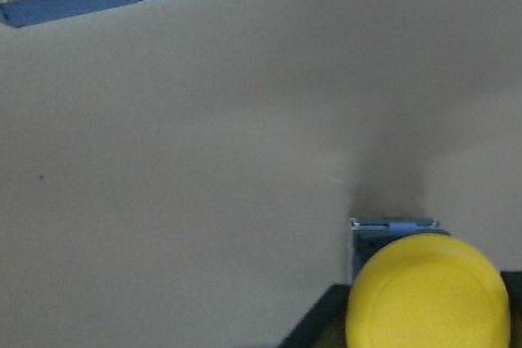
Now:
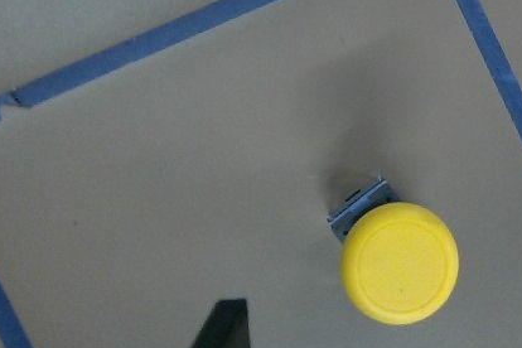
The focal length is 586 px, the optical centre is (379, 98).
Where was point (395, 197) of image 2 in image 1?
[435, 227]
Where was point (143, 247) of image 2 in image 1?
[115, 224]
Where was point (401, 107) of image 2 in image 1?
[459, 118]
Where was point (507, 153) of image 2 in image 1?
out of view
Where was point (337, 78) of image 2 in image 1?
[389, 68]
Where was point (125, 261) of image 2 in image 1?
[90, 236]
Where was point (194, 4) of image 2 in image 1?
out of view
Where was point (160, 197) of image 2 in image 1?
[149, 167]
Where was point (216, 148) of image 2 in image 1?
[228, 121]
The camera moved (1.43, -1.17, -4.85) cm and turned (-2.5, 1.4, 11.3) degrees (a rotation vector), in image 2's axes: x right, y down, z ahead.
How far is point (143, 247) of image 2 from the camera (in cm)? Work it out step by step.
Same point in image 1: (115, 224)
Lens distortion: small
Corrected for the turn = (115, 224) rotated by (2.5, -1.4, -11.3) degrees = (128, 249)
Shift in x = 128 − 143 = -15 px
Pixels from centre = 128 − 379 = -251 px
Depth = (focal length × move right − pixels from centre × move ahead) ÷ shift = (586 × 1.43 − (-251) × (-4.85)) ÷ (-15) = (837.98 − 1217.35) ÷ (-15) = -379.37 ÷ (-15) = 25.3 cm
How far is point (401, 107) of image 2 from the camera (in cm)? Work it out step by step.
Same point in image 1: (459, 118)
Lens distortion: small
Corrected for the turn = (459, 118) rotated by (2.5, -1.4, -11.3) degrees = (444, 78)
Shift in x = 444 − 401 = 43 px
Pixels from centre = 444 − 379 = 65 px
Depth = (focal length × move right − pixels from centre × move ahead) ÷ shift = (586 × 1.43 − 65 × (-4.85)) ÷ 43 = (837.98 − (-315.25)) ÷ 43 = 1153.23 ÷ 43 = 26.8 cm
